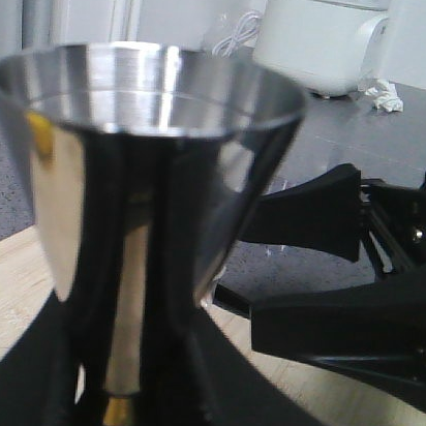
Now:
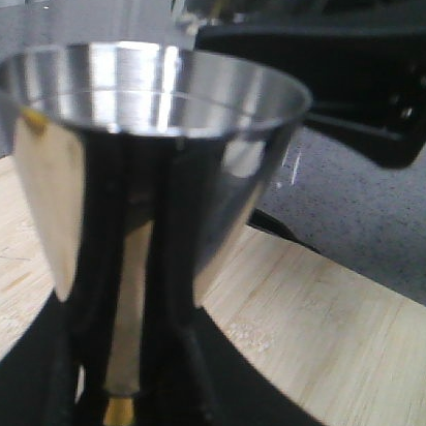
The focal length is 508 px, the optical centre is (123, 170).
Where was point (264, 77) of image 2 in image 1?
moved
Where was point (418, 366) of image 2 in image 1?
out of view
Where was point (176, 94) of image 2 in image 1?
moved
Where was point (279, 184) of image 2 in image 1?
[257, 264]
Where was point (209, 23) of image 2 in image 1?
hidden
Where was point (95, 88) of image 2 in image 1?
moved
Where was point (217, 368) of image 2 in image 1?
on the gripper
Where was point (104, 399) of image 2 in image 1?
on the gripper
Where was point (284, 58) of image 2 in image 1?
hidden
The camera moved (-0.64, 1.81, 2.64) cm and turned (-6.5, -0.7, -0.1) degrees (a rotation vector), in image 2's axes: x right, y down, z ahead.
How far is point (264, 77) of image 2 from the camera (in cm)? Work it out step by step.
Match in image 1: it moved, so can't triangulate
Depth ≈ 10.1 cm
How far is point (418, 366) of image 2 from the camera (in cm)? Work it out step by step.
Match in image 1: out of view, so can't triangulate
Depth ≈ 23.0 cm
